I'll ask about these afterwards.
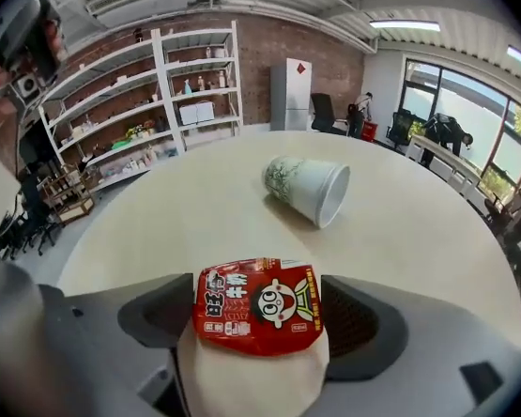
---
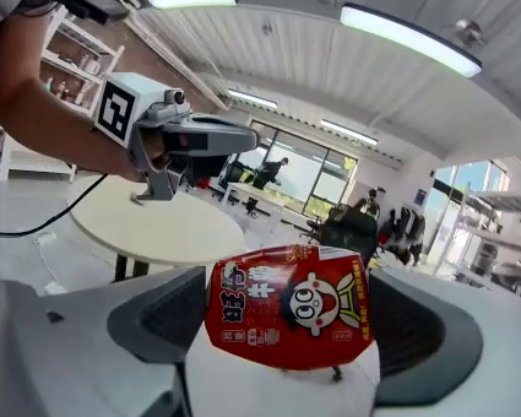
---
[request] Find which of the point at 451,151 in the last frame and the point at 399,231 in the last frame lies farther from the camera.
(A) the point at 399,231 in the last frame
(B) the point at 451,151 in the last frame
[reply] A
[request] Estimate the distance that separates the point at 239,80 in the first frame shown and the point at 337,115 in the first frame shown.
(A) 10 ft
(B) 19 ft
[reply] A
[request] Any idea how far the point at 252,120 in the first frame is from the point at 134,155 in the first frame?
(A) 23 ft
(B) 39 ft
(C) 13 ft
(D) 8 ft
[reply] D
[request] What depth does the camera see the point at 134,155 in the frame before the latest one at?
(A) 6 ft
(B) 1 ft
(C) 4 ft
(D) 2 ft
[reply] A
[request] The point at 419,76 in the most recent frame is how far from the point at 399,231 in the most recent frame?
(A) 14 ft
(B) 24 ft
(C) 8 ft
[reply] A
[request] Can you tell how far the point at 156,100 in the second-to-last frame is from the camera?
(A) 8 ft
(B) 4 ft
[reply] B
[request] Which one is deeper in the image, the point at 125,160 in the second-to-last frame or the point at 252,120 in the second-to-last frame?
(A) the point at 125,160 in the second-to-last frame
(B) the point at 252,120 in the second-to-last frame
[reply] B
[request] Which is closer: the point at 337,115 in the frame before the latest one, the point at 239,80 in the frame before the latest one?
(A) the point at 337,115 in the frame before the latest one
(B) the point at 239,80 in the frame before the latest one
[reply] B
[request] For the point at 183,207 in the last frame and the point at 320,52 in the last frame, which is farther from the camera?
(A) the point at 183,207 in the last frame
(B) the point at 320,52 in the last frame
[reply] B
